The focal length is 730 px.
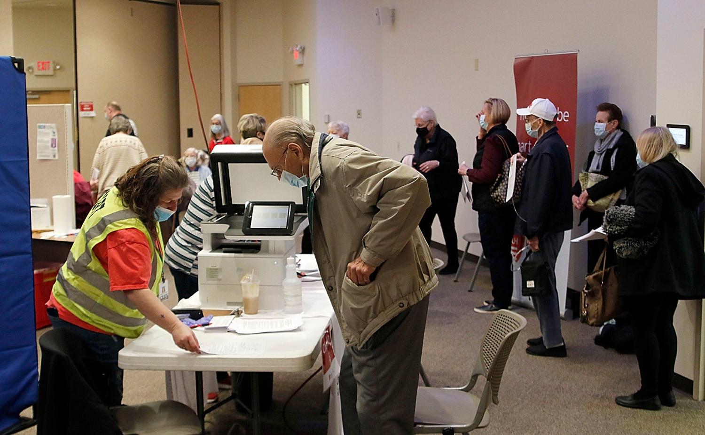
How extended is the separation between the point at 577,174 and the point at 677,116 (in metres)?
1.81

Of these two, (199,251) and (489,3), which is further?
(489,3)

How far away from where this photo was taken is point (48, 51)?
31.7 feet

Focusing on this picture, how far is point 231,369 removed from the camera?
7.95ft

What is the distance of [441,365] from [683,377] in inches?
52.3

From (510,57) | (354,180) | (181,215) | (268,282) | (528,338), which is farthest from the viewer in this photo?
(181,215)

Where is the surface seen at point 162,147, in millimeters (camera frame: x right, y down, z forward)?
(-2837, -1045, 10883)

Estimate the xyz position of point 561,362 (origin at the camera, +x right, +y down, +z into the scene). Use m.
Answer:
(1.26, 0.88, 4.40)

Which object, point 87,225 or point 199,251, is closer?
point 87,225

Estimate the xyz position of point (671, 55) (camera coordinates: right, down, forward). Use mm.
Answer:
(1670, -849, 3820)

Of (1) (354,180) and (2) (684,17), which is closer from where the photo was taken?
(1) (354,180)

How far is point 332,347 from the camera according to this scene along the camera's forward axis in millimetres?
2816

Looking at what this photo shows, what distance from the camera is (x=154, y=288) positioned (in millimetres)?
2676

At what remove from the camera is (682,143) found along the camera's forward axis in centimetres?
377

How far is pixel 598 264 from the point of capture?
13.1 ft

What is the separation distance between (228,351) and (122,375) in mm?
506

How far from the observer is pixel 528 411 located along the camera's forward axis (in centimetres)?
368

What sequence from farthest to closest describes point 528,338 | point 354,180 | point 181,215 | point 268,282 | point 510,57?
point 181,215 > point 510,57 > point 528,338 > point 268,282 > point 354,180

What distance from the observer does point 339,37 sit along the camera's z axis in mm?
9891

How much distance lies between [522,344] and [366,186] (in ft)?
9.45

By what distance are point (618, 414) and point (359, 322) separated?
1950mm

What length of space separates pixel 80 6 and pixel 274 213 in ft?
26.4

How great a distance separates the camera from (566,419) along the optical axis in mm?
3570
